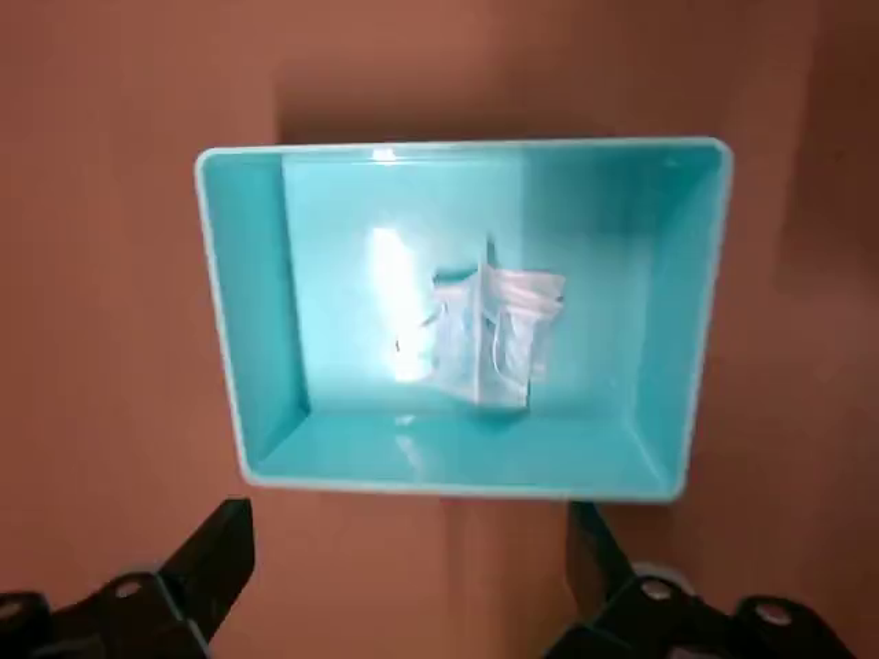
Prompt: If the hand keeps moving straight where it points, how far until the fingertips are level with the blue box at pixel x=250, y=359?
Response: Approximately 24.9 cm.

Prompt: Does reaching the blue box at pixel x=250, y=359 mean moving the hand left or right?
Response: Left.

